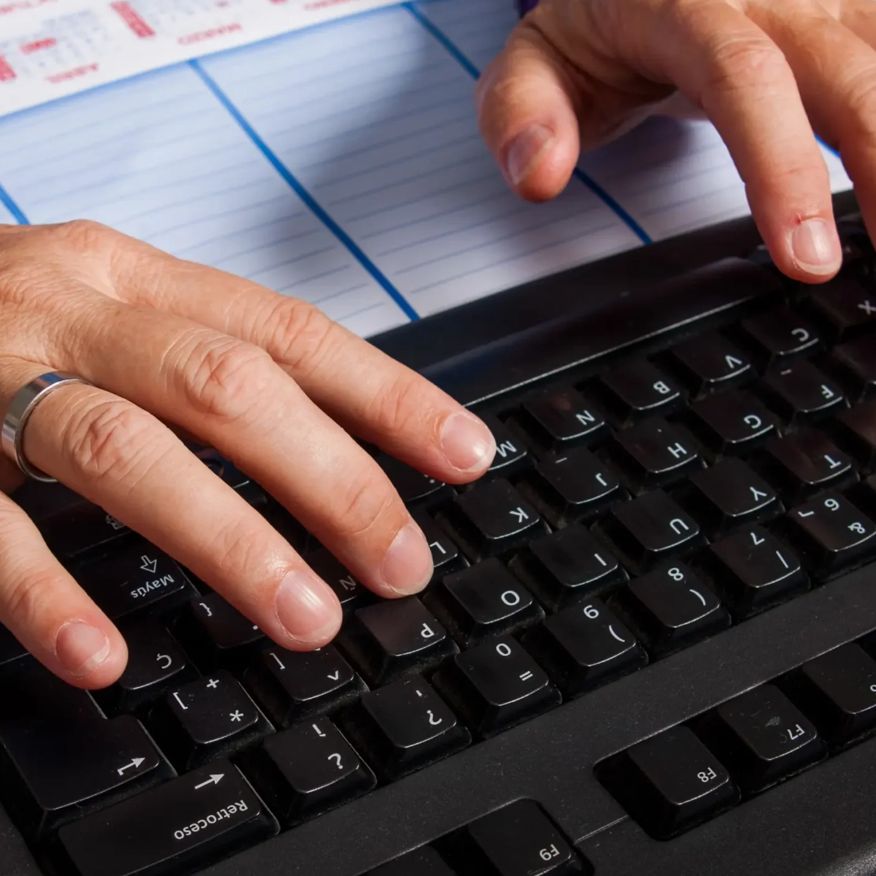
the keyboard key at 159,836 distance from lens: 327 millimeters
depth reading for the silver ring on finger at 23,417: 375 millimeters
